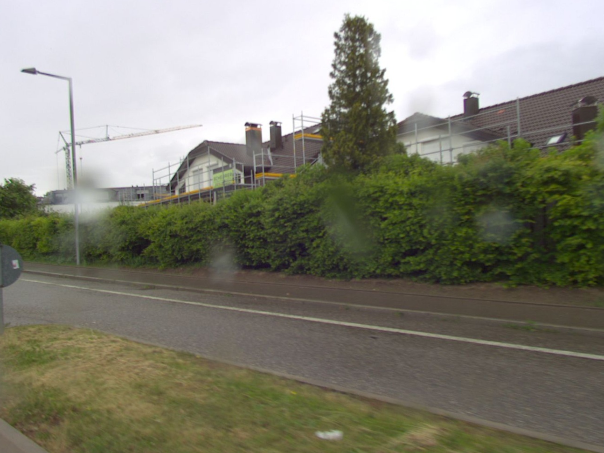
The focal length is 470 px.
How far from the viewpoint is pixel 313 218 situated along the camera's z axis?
12663 mm

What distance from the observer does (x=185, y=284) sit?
14044mm

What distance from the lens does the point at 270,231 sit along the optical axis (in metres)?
13.4

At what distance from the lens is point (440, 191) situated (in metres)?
10.3

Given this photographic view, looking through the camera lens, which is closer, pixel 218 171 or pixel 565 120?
pixel 565 120

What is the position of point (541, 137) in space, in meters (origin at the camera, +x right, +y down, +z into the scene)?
(9.56, -3.46, 19.55)

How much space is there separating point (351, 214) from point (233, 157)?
17.1m

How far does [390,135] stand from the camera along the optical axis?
13797mm

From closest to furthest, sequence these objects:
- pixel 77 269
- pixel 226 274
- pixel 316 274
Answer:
pixel 316 274 < pixel 226 274 < pixel 77 269

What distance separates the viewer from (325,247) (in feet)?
40.2

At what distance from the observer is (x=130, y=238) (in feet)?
59.2

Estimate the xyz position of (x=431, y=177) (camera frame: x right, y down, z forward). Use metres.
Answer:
(2.92, -1.07, 10.90)

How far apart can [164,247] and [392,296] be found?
8825mm

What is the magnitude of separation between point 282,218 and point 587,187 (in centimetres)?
709

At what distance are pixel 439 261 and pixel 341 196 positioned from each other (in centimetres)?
298

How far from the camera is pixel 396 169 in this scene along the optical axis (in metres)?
12.5

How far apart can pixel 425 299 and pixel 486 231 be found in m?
1.84

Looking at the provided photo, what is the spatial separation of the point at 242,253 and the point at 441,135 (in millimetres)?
11103

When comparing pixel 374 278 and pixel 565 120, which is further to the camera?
pixel 565 120

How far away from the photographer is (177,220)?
16068 mm

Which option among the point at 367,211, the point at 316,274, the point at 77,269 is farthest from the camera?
the point at 77,269

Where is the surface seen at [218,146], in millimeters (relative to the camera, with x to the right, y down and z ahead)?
(-5414, -5037, 29902)

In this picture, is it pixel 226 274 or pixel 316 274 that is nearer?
pixel 316 274
